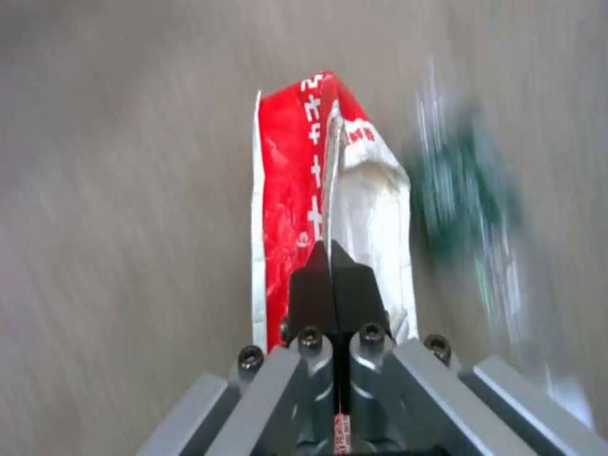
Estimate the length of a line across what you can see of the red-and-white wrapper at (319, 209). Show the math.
Real span ≈ 8.5 cm
Opposite edges: (252, 213), (408, 205)
Span in pixels = √((408 − 252)² + (213 − 205)²) = 156 px
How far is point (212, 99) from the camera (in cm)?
28.5
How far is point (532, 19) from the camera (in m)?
0.324
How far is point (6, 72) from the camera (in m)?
0.301
